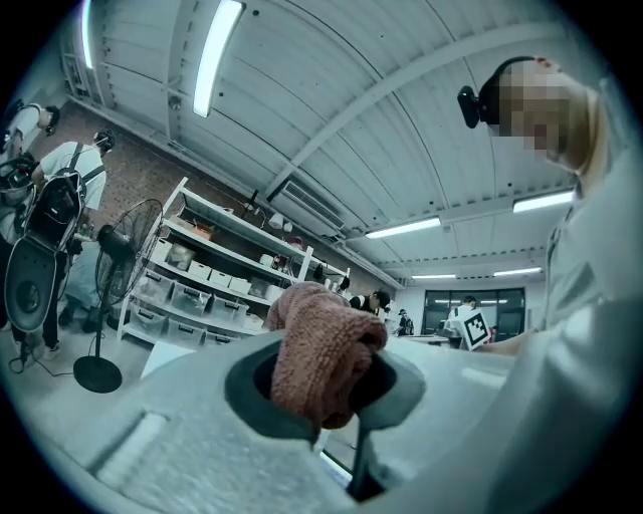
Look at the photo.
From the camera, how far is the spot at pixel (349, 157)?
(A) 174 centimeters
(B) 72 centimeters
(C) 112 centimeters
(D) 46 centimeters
A
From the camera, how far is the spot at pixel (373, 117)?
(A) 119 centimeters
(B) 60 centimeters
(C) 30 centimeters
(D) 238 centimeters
A
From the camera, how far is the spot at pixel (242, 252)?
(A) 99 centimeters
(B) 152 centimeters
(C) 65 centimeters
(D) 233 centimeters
D
